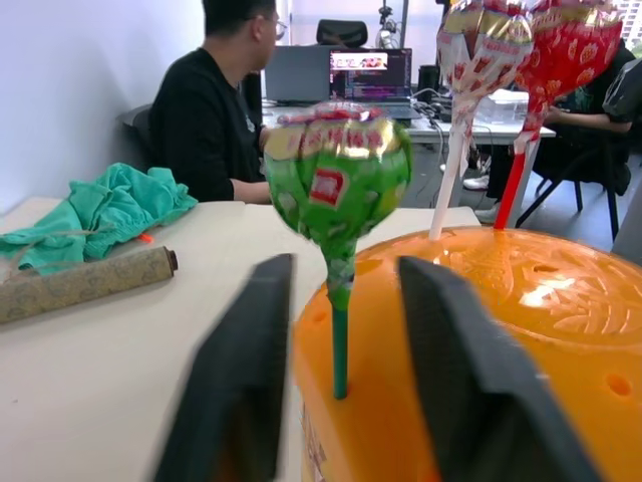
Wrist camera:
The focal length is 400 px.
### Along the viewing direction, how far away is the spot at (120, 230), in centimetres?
Roughly 56.8 centimetres.

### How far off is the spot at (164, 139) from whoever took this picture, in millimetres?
Close to 856 millimetres.

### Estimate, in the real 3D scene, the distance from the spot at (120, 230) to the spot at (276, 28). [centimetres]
Looks like 64.6 centimetres.

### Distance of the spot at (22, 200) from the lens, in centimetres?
Close to 76.7 centimetres.

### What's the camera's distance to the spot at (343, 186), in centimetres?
Close to 8.3 centimetres.

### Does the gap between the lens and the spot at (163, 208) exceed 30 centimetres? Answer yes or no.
Yes.

